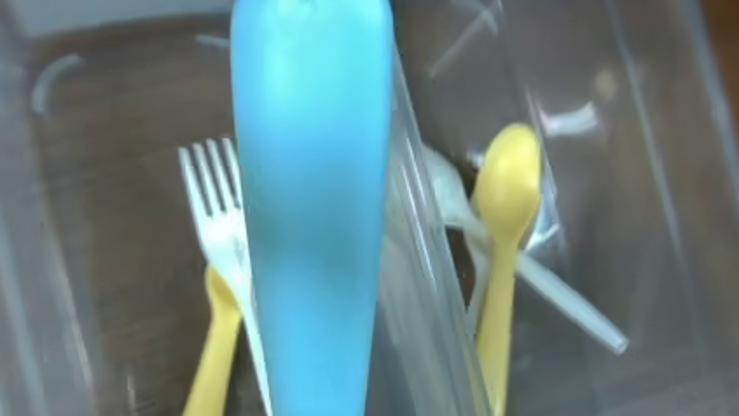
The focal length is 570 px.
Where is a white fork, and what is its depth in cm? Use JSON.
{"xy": [215, 186], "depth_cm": 26.1}
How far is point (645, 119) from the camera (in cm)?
33.2
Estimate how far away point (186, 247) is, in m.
0.26
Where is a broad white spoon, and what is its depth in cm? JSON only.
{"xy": [453, 203], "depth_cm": 28.3}
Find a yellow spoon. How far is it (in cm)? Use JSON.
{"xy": [507, 186], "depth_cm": 26.9}
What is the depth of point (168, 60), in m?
0.27
